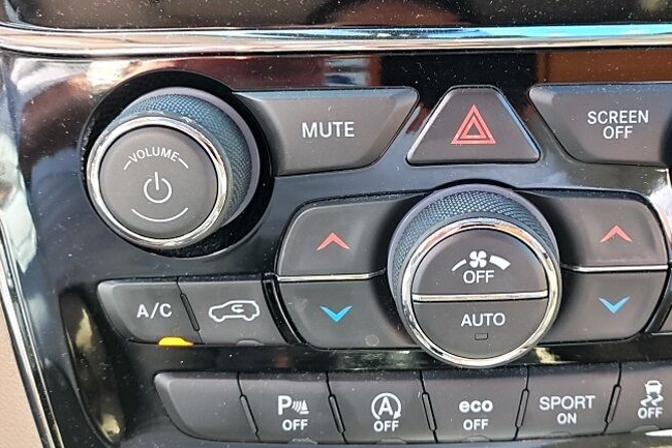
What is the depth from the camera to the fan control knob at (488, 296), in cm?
19.4
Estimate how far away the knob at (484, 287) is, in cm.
18.9
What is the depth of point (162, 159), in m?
0.170
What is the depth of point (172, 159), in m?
0.170
